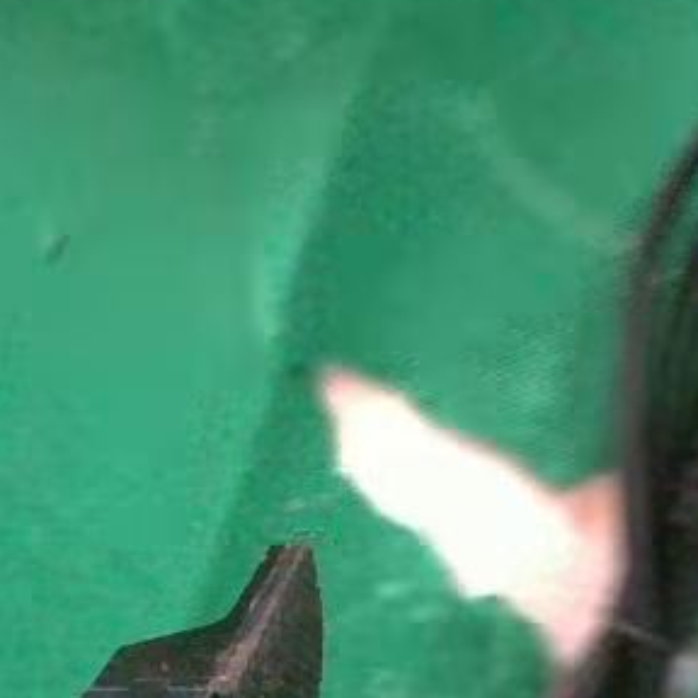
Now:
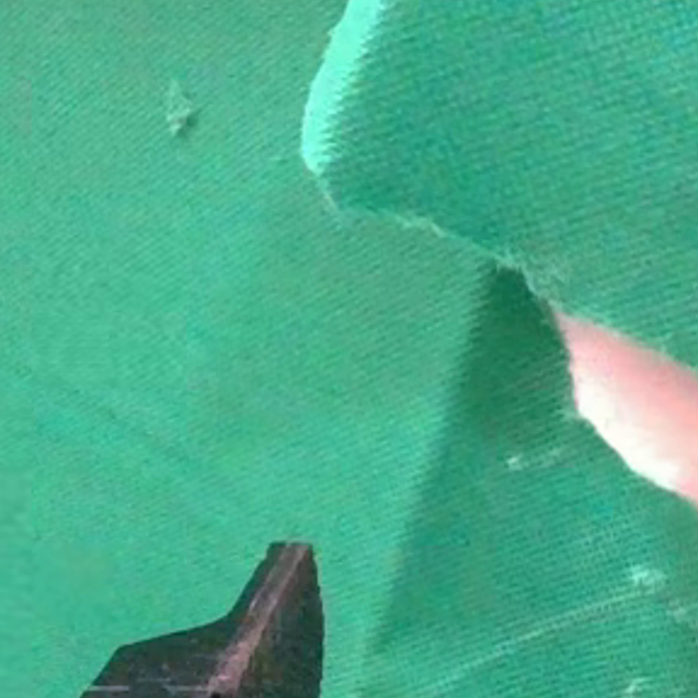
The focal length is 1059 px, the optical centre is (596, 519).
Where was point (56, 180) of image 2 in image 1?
out of view
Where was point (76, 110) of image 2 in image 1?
out of view
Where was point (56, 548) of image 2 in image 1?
out of view
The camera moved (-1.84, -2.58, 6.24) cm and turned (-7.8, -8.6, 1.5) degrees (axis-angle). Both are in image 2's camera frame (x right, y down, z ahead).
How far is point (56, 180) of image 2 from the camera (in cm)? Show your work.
In image 1: out of view, so can't triangulate
Depth ~ 21.6 cm
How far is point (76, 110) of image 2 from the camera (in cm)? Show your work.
In image 1: out of view, so can't triangulate
Depth ~ 20.9 cm
